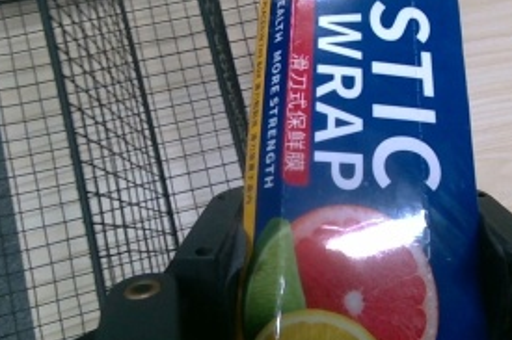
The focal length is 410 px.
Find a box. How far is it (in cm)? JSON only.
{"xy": [362, 337], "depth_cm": 7.4}
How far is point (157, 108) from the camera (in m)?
0.328
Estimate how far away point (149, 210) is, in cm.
31.8
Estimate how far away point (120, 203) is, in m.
0.310
